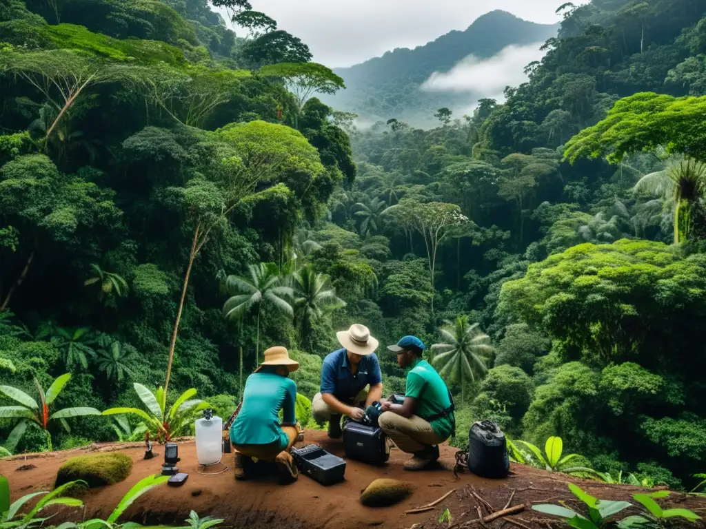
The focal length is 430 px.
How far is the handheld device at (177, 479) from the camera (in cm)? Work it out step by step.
Opposite edges: (167, 480), (186, 480)
Physical size ≈ 13.8 cm
Size in the image = 186 - 167 = 19 px
Distance from the camera = focal length · physical size / size in the image = 430 · 13.8 / 19 = 312.3 cm
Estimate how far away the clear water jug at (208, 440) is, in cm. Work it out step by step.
Opposite edges: (211, 417), (210, 465)
Physical size ≈ 38.4 cm
Size in the image = √((211 - 210)² + (465 - 417)²) = 48 px
Distance from the camera = focal length · physical size / size in the image = 430 · 38.4 / 48 = 344.0 cm
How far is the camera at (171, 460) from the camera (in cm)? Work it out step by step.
Opposite edges: (173, 442), (168, 475)
Physical size ≈ 26.4 cm
Size in the image = √((173 - 168)² + (475 - 442)²) = 33 px
Distance from the camera = focal length · physical size / size in the image = 430 · 26.4 / 33 = 344.0 cm
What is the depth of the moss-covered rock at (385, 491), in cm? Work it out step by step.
Opposite edges: (361, 492), (411, 492)
Physical size ≈ 32.6 cm
Size in the image = 411 - 361 = 50 px
Distance from the camera = focal length · physical size / size in the image = 430 · 32.6 / 50 = 280.4 cm
